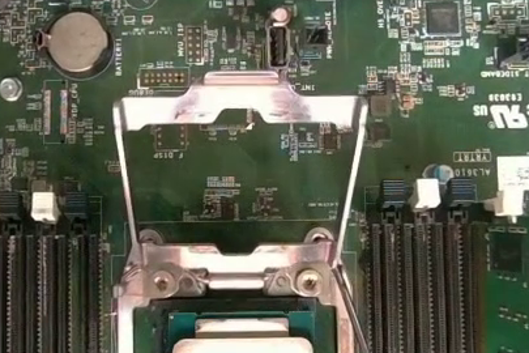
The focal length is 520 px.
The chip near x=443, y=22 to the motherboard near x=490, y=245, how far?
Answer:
about 75 millimeters
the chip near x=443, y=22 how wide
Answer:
about 12 millimeters
